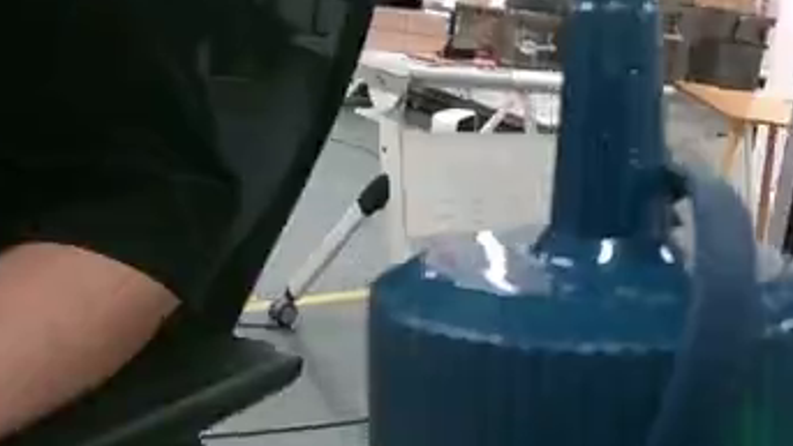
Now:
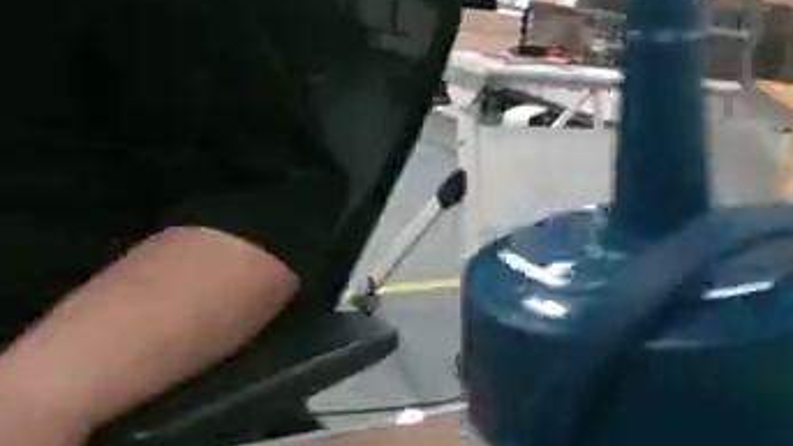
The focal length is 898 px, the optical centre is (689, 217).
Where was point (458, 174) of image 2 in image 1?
[381, 179]
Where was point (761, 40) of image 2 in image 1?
[695, 43]
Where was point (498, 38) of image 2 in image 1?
[423, 38]
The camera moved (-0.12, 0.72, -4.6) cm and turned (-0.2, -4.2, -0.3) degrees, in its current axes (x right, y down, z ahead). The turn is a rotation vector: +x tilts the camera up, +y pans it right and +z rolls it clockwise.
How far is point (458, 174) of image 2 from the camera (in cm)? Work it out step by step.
Match in image 1: (381, 179)
Lens distortion: small
Without the rotation = (381, 179) rotated by (0.2, 4.2, 0.3) degrees = (453, 175)
Disparity in x = 453 − 458 = -5 px, too small to triangulate
Depth by eye ≈ 220.5 cm
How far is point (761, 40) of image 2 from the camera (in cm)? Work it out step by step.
Match in image 1: (695, 43)
Lens distortion: small
Without the rotation = (695, 43) rotated by (0.2, 4.2, 0.3) degrees = (762, 39)
Disparity in x = 762 − 761 = 1 px, too small to triangulate
Depth by eye ≈ 268.2 cm
